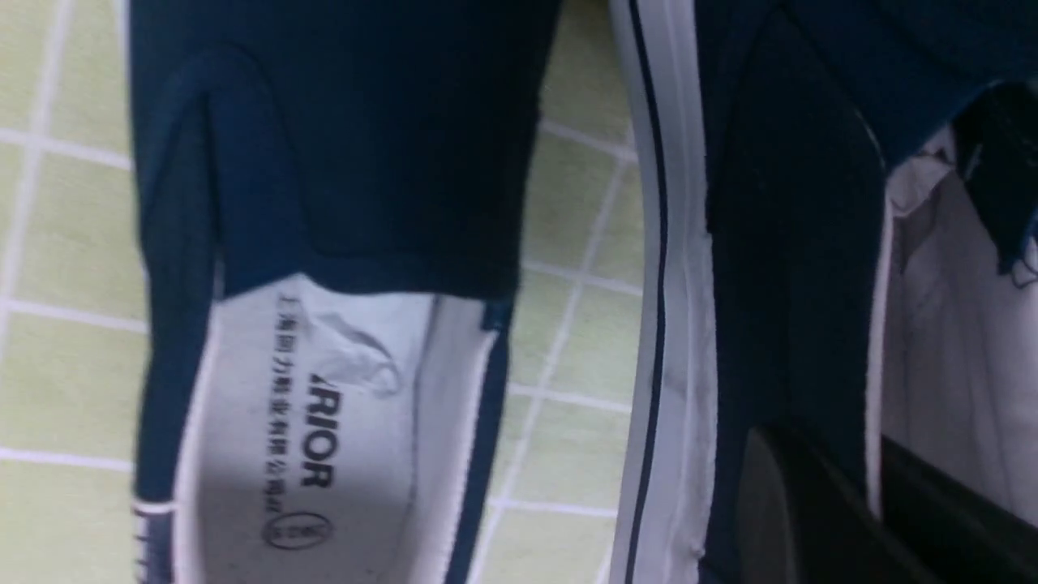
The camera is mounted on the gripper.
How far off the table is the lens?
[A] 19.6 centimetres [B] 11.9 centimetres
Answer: [A] 19.6 centimetres
